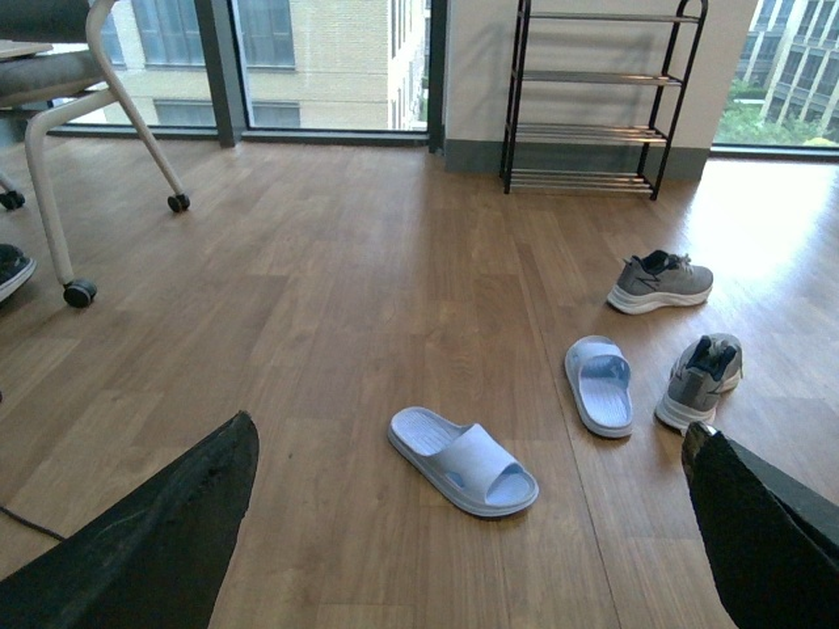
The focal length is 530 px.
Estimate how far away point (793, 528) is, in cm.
7.2
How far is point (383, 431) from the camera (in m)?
0.79
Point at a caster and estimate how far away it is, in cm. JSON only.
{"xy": [80, 294], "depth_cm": 109.8}
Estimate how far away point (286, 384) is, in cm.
87.9
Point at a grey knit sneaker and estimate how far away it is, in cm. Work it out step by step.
Location: (660, 281)
Edge pixels: (612, 287), (710, 272)
Apparent size = √((710 − 612)² + (287 − 272)²) = 99 px
True size ≈ 21.4 cm
Distance = focal length × true size ÷ apparent size = 530 × 21.4 ÷ 99 = 114.6 cm
